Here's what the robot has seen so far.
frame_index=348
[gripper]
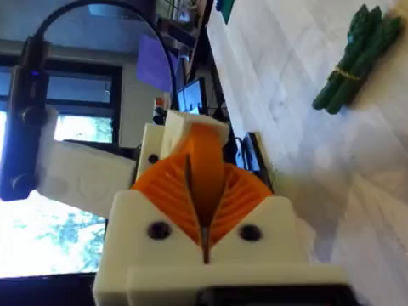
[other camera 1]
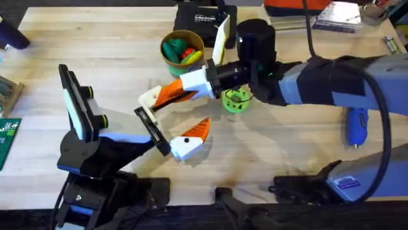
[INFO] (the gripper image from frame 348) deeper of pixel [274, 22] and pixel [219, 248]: pixel [274, 22]
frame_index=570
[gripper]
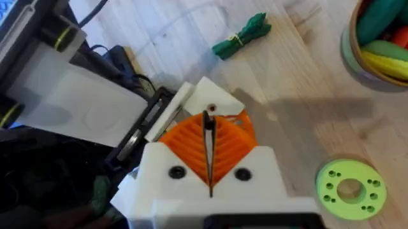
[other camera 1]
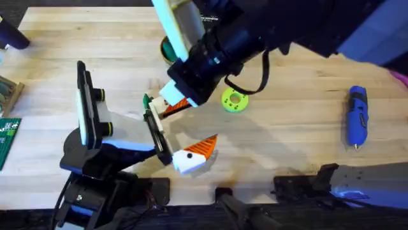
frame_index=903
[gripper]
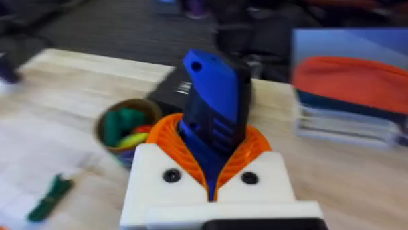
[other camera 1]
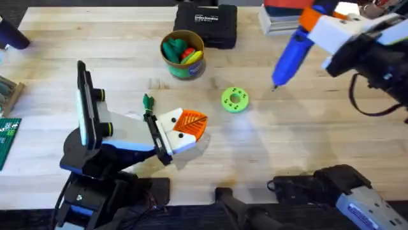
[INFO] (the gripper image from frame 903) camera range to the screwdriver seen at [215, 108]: 15.8 centimeters
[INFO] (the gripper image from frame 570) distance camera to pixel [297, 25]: 36.7 centimeters
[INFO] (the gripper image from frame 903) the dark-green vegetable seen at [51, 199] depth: 49.9 centimeters
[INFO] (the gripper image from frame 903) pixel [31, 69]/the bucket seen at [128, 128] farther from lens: pixel [31, 69]
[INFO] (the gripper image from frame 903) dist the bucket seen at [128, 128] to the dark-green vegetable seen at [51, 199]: 20.4 centimeters
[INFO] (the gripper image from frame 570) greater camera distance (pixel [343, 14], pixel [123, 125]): pixel [343, 14]
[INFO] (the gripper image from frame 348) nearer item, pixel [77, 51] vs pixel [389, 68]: pixel [389, 68]
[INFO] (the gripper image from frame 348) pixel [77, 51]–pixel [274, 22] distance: 321.0 centimeters
